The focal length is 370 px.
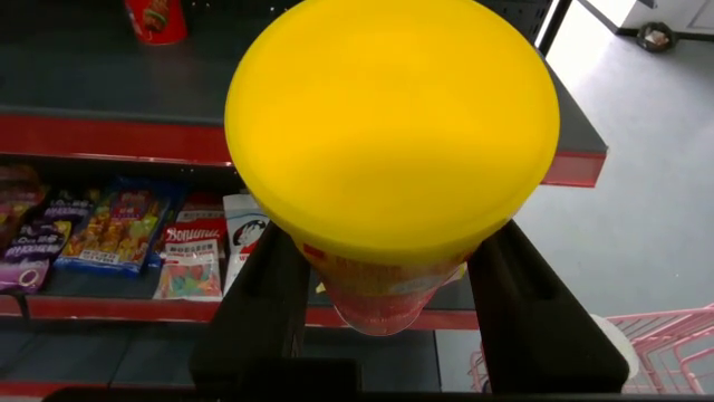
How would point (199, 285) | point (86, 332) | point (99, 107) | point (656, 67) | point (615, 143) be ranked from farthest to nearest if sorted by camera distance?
1. point (656, 67)
2. point (615, 143)
3. point (86, 332)
4. point (199, 285)
5. point (99, 107)

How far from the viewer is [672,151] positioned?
199.0 cm

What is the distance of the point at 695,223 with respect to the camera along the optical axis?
1.655m

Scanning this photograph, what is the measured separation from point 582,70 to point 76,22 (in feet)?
8.860

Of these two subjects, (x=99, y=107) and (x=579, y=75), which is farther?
(x=579, y=75)

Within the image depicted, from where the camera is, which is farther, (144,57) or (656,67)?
(656,67)

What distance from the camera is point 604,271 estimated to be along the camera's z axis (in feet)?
4.808

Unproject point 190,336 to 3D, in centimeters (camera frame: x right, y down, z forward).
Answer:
(-47.3, 37.6, 106.5)

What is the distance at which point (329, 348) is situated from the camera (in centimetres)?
105.0

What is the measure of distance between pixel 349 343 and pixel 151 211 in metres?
0.627

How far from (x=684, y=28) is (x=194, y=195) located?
3.628m

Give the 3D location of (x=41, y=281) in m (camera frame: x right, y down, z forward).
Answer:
(-0.594, 0.145, 0.710)

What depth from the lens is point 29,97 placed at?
40.7 cm

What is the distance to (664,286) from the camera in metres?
1.429

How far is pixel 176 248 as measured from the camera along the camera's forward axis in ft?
2.455

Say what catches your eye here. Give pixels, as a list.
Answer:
- yellow-lidded can (391, 123)

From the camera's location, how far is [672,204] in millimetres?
1714

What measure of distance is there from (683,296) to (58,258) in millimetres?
1927
